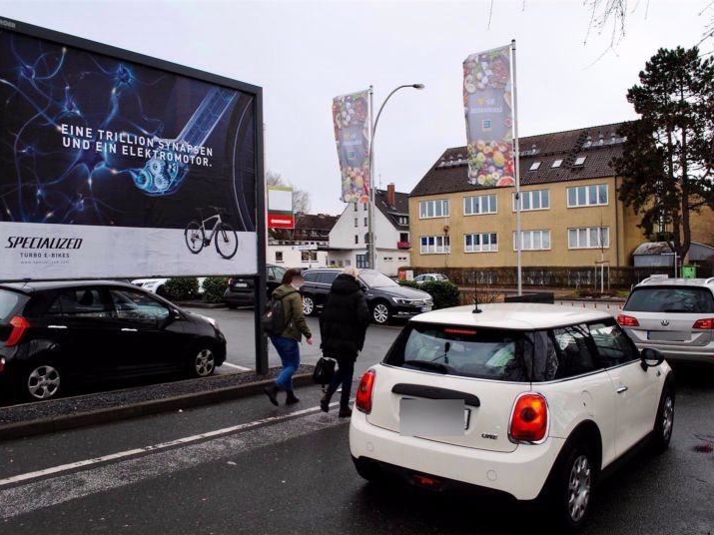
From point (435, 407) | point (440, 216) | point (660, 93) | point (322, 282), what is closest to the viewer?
point (435, 407)

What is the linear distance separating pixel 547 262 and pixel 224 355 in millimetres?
42425

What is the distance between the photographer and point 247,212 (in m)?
8.80

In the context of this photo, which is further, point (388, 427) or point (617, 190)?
point (617, 190)

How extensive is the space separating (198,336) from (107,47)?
421cm

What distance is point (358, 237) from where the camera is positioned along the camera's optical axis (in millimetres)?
73387

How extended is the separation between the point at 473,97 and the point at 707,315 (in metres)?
13.1

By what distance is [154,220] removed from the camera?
760cm

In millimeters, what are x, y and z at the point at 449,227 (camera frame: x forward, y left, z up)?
(53573, -8647, 3767)

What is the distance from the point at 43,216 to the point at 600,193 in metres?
45.3

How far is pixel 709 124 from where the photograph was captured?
5043mm

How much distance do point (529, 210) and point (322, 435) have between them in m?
46.3

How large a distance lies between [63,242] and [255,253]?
2867 mm

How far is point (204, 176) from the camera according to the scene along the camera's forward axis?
26.9 ft

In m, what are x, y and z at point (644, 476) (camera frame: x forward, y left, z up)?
(4.77, -2.37, -1.73)

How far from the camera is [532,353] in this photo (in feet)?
12.5

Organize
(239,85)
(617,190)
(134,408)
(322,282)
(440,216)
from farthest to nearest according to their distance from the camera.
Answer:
(440,216)
(617,190)
(322,282)
(239,85)
(134,408)

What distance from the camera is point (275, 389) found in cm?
705

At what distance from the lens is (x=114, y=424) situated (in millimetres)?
6300

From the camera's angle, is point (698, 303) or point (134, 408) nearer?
point (134, 408)

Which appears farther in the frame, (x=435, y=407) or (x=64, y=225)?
(x=64, y=225)

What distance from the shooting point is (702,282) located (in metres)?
8.94

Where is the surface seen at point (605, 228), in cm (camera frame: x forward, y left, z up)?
(4479, -1929, 306)
